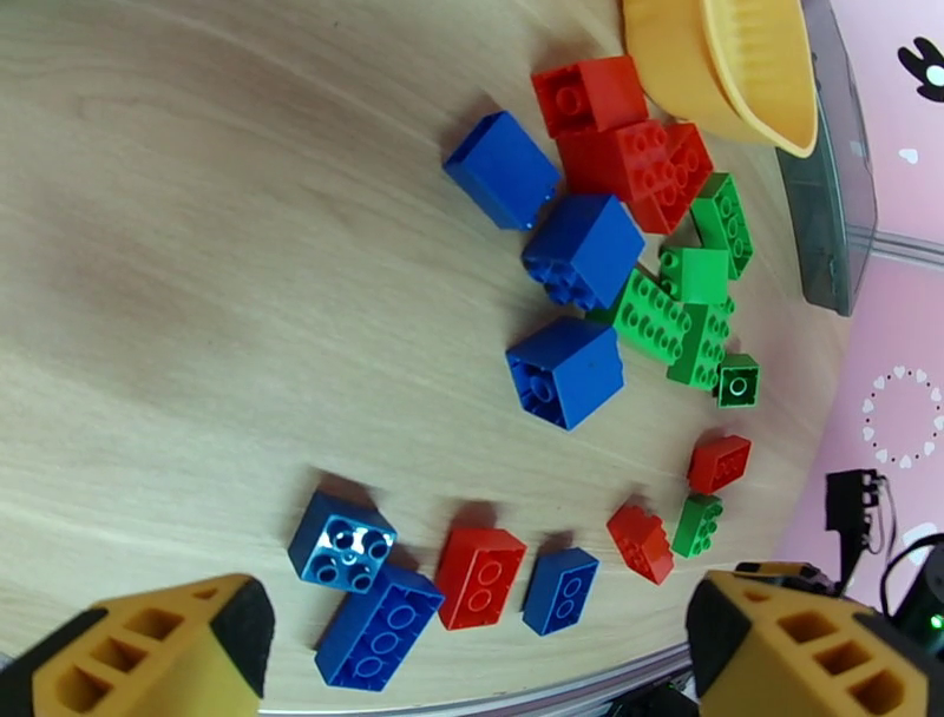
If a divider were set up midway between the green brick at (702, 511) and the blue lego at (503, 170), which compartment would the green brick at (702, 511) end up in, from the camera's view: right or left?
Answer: Right.
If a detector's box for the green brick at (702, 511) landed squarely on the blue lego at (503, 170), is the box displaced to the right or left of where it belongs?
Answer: Left.
